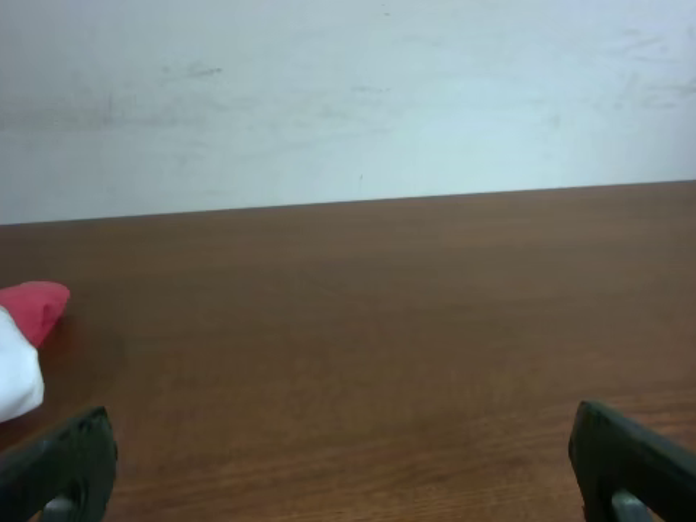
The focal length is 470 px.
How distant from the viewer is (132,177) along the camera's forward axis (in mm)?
580

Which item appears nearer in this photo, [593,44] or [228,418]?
[228,418]

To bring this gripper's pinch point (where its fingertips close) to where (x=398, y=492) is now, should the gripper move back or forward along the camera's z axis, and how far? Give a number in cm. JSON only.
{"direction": "forward", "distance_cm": 17.3}

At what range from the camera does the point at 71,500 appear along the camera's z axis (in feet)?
0.270

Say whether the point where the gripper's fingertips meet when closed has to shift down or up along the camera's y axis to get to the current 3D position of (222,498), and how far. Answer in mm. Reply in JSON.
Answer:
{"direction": "down", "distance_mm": 100}

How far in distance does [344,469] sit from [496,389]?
0.129m

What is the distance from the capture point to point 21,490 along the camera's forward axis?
0.068 m

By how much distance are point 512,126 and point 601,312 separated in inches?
12.16

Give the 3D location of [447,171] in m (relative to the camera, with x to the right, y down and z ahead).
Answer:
(0.137, -0.123, 0.649)

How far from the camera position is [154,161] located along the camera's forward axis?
0.576m

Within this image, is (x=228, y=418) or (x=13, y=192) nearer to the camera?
(x=228, y=418)

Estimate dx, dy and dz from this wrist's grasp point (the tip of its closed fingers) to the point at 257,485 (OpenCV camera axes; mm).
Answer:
(-52, 96, 177)

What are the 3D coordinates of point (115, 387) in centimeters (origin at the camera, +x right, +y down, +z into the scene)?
(-16.9, 9.2, 34.0)

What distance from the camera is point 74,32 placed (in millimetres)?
499

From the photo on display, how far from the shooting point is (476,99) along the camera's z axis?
1.995ft

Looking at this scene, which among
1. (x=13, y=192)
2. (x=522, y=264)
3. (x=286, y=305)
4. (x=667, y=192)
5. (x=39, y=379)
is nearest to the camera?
(x=39, y=379)

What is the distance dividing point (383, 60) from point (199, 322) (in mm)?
377

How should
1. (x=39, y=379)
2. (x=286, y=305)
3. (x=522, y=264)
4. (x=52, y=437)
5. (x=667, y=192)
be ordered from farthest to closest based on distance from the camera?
(x=667, y=192), (x=522, y=264), (x=286, y=305), (x=39, y=379), (x=52, y=437)

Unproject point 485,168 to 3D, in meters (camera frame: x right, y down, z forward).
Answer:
(0.191, -0.128, 0.656)

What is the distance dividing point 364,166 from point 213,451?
427 millimetres

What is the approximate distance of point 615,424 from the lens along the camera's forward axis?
3.20 inches

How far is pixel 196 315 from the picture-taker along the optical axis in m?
0.419

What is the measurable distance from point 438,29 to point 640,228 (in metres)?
0.346

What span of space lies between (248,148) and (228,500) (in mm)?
431

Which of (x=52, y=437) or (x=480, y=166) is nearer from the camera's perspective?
(x=52, y=437)

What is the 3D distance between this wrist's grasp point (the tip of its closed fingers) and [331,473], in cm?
20.6

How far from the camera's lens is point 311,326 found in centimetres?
40.5
